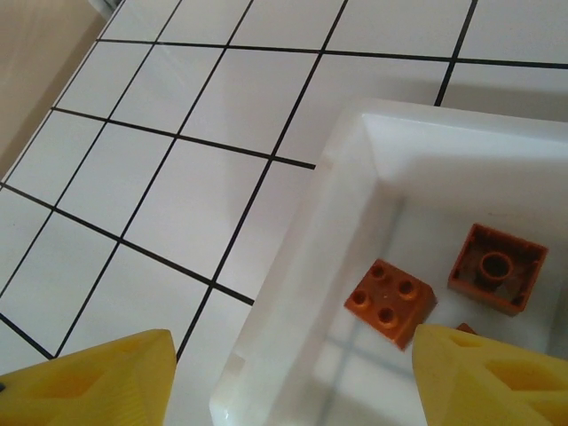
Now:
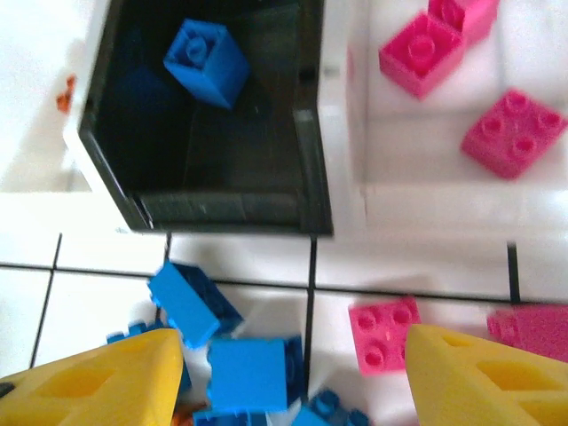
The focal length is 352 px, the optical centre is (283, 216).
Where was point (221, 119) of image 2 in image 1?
out of view
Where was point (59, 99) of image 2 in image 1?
[358, 295]
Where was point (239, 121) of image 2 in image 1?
out of view
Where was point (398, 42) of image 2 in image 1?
out of view
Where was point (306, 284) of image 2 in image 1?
out of view
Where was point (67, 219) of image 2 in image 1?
out of view
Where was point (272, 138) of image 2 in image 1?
out of view
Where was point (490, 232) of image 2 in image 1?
out of view
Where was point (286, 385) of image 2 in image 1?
out of view
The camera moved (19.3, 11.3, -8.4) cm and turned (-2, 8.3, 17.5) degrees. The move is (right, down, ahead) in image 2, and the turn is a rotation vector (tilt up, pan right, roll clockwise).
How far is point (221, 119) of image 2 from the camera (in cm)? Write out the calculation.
Match in image 1: out of view, so can't triangulate
Depth by eye ≈ 24.0 cm
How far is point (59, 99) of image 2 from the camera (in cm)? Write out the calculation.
Match in image 1: (358, 295)
Lens distortion: small
Corrected for the turn = (358, 295) rotated by (2, -8.3, -17.5) degrees = (324, 263)
Parallax in x = 324 - 59 = 265 px
Pixels from centre = 324 - 283 = 41 px
Depth = (focal length × move right - pixels from centre × move ahead) / parallax = (352 × 19.3 - 41 × (-8.4)) / 265 = (6793.6 - (-344.4)) / 265 = 7138 / 265 = 26.9 cm
